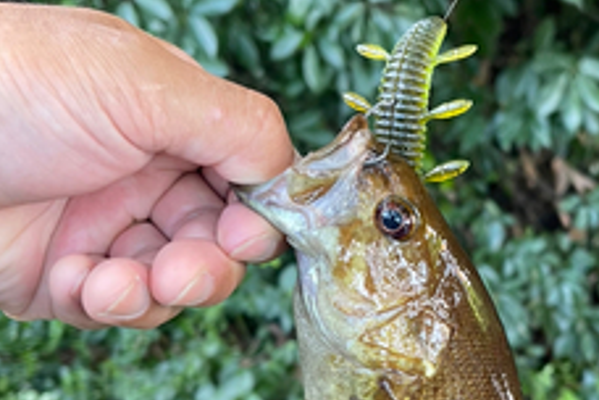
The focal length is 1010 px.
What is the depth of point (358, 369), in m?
0.297
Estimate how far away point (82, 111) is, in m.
0.300
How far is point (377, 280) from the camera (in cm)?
28.9
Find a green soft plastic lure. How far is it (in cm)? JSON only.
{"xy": [413, 96], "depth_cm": 26.8}
